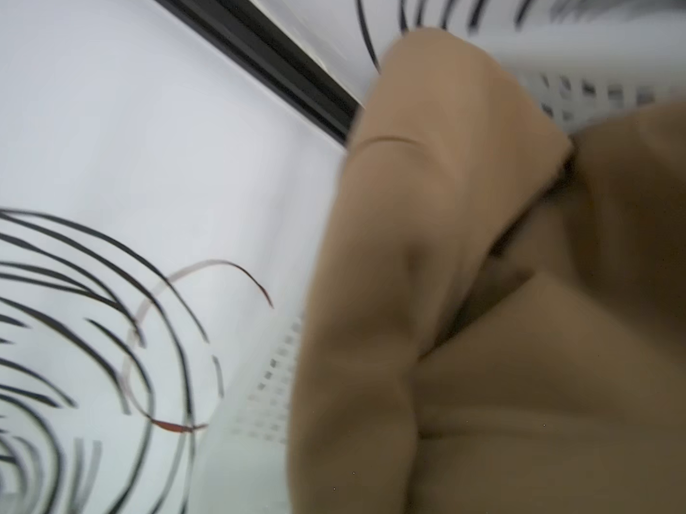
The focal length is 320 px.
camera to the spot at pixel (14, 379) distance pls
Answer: 19.0 cm
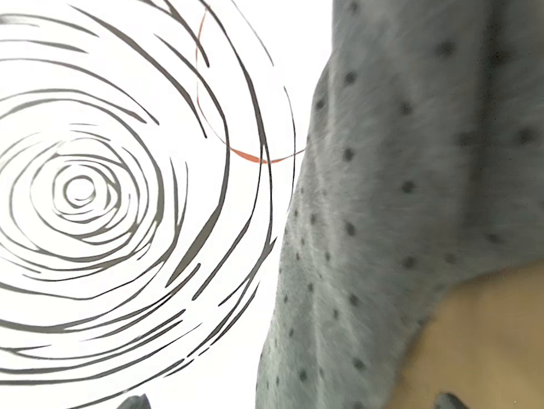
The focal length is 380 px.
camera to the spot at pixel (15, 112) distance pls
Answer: 21.9 cm
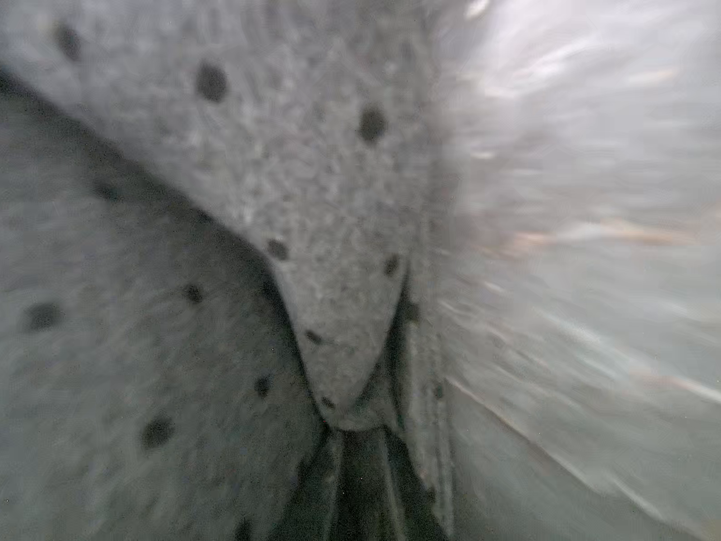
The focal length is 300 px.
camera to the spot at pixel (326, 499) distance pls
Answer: 6.5 cm
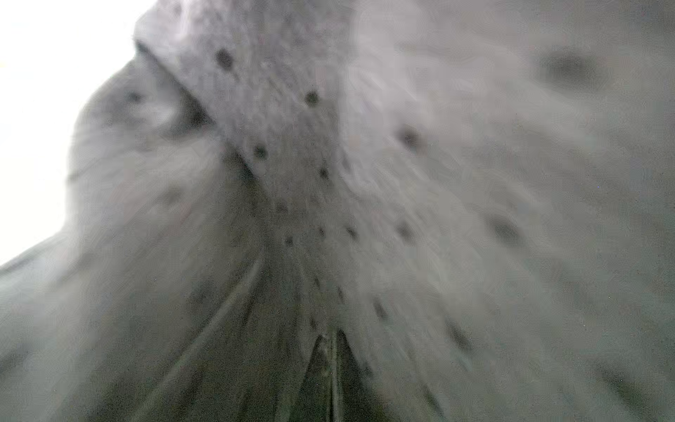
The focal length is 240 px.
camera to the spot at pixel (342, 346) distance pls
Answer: 8.2 cm
